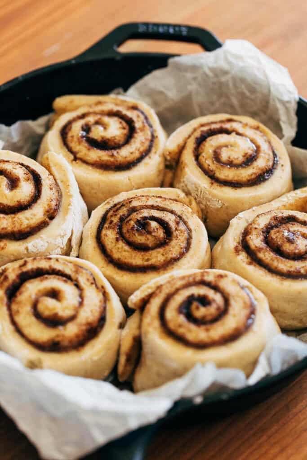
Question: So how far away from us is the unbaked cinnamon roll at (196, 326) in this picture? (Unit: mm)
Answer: 472 millimeters.

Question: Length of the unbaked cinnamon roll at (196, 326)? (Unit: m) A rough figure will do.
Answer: 0.08 meters.

